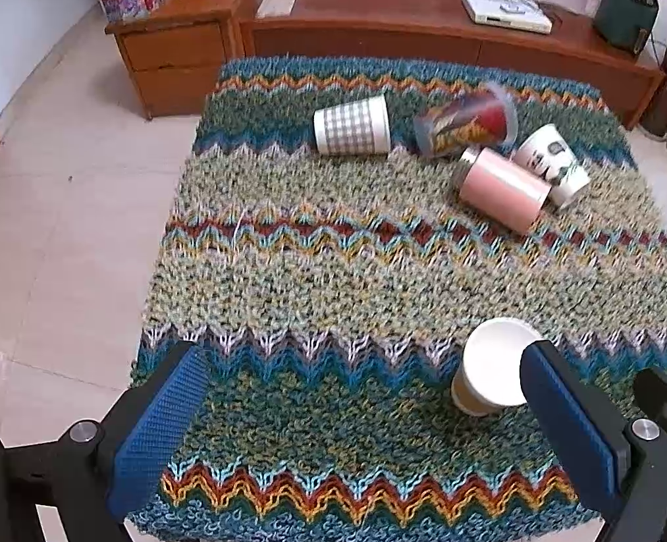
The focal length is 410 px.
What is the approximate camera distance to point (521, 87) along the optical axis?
1.825ft

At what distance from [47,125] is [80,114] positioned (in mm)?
204

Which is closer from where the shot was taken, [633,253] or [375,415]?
[375,415]

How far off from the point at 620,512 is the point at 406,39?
1.453m

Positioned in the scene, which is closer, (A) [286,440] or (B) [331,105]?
(A) [286,440]

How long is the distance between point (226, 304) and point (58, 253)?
1.155 m

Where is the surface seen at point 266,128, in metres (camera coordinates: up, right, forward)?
(0.188, -0.092, 0.514)

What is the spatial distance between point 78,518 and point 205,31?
1404mm

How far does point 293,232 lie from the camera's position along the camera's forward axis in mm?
435

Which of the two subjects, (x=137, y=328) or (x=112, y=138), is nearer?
(x=137, y=328)

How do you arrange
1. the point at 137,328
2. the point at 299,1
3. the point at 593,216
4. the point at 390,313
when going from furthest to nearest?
the point at 299,1, the point at 137,328, the point at 593,216, the point at 390,313

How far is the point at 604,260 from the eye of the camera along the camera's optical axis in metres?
0.409

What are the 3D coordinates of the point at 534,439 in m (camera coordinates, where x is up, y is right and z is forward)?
(-0.165, 0.187, 0.327)

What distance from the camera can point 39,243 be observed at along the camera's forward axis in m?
1.198

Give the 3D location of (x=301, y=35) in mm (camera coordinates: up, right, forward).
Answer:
(817, -124, 1242)

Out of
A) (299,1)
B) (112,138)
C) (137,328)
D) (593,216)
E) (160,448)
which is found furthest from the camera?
(112,138)

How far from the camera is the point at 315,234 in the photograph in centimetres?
43.3

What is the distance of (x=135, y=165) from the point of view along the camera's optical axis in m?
1.349

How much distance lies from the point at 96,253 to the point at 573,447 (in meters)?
1.389

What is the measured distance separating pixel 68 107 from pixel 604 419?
2.174m

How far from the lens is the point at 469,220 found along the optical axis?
43.4 centimetres

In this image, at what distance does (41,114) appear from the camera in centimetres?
154.4

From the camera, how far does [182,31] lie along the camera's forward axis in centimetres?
111.2
